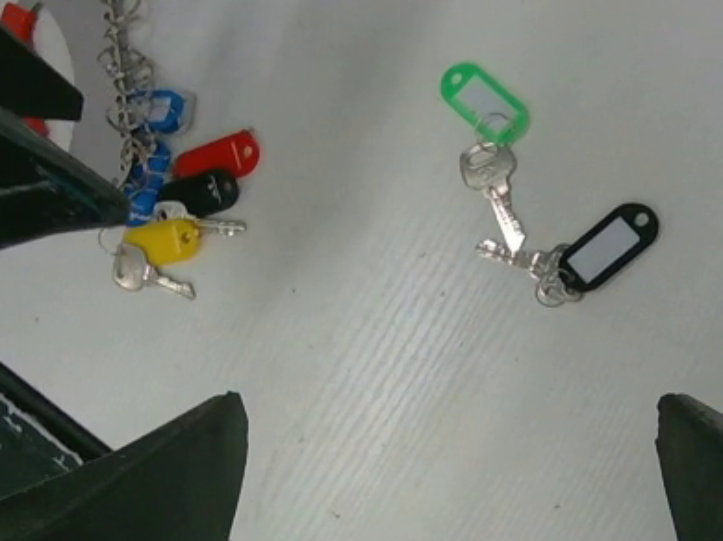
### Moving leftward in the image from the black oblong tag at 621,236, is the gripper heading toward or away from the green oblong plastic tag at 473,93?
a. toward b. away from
a. toward

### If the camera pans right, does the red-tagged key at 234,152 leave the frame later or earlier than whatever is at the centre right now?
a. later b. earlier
b. earlier

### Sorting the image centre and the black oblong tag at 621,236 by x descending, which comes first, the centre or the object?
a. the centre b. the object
b. the object

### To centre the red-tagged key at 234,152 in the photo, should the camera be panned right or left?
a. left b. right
a. left

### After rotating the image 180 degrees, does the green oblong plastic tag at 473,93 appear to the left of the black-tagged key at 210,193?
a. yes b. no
a. yes

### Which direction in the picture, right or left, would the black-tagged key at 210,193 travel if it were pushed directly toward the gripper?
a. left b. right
b. right

